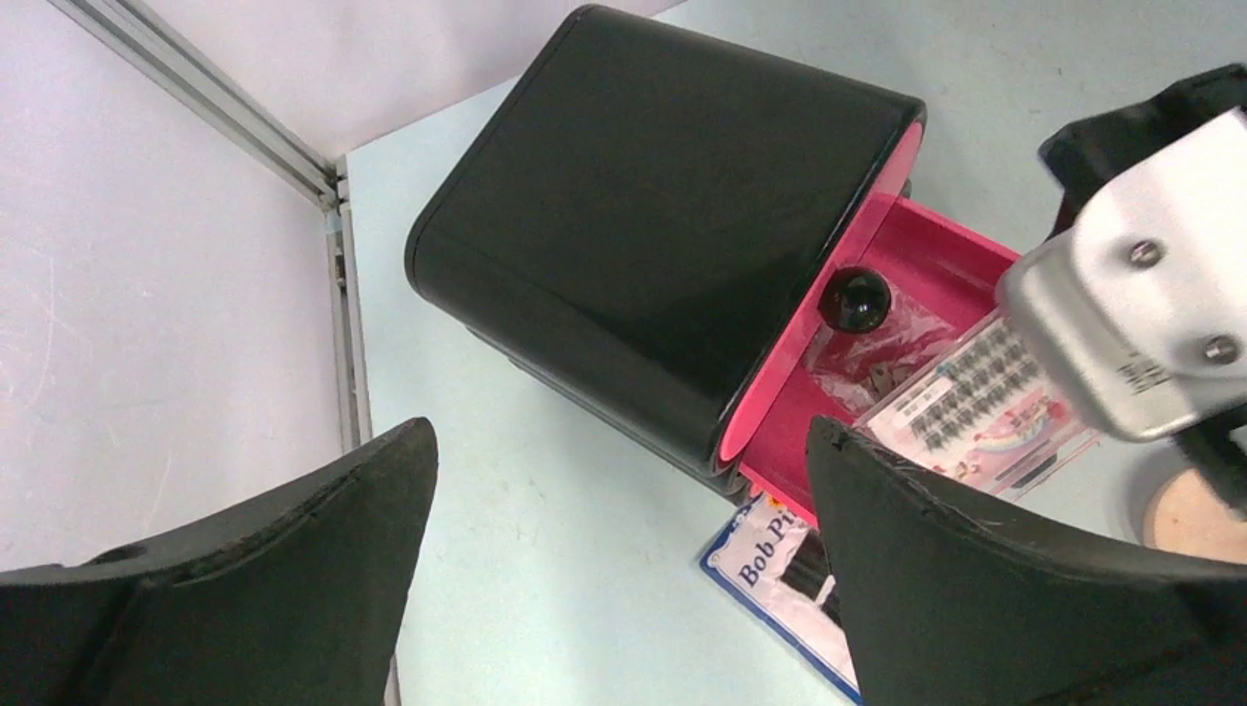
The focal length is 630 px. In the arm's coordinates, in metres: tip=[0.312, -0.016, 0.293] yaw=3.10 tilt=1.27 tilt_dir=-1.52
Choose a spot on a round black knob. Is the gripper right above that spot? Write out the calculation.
Round black knob: pixel (855, 305)
Spot straight below the gripper: (751, 540)
Error right in the image ≈ 0.068 m
Error up in the image ≈ 0.082 m
Image right, in the arm's axes = (cos(yaw), sin(yaw)) = (cos(3.10), sin(3.10)) = (-0.999, 0.042)
Image up, in the arm's axes = (-sin(yaw), cos(yaw)) = (-0.042, -0.999)
Move = error right * image right + error up * image up = 0.068 * (-0.999, 0.042) + 0.082 * (-0.042, -0.999) = (-0.071, -0.079) m
New position = tip + move = (0.312, -0.016) + (-0.071, -0.079) = (0.241, -0.095) m
Length of the move = sqrt((-0.071)^2 + (-0.079)^2) = 0.106 m
Lined up (within 0.02 m)? 0.106 >= 0.02, so no
